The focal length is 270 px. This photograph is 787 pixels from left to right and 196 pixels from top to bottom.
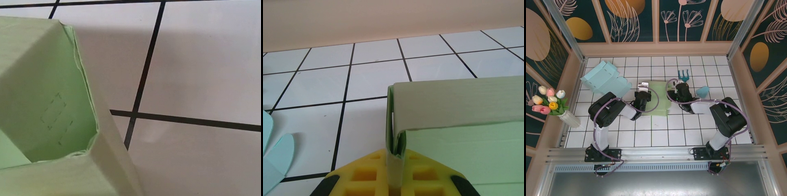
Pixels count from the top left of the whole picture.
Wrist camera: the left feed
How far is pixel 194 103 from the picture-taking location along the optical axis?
16.7 cm

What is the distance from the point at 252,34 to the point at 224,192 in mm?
105

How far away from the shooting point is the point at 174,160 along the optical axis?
153 mm

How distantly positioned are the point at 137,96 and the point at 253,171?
0.083 metres

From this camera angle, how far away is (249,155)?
14.3 cm

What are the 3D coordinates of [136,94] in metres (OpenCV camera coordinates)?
(0.004, -0.002, 0.182)

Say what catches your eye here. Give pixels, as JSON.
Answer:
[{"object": "box", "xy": [15, 75]}]

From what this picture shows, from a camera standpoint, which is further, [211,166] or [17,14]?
[17,14]

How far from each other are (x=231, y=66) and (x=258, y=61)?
0.053 ft

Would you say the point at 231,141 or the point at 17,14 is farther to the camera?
the point at 17,14

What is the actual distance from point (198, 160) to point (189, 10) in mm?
114

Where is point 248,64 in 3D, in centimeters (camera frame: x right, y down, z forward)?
(7.4, -2.1, 17.1)

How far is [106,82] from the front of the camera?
194mm

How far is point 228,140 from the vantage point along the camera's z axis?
5.92 inches

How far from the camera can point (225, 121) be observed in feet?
0.513

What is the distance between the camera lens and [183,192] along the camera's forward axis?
14.3 cm

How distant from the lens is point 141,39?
0.672ft

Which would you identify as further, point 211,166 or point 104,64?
point 104,64
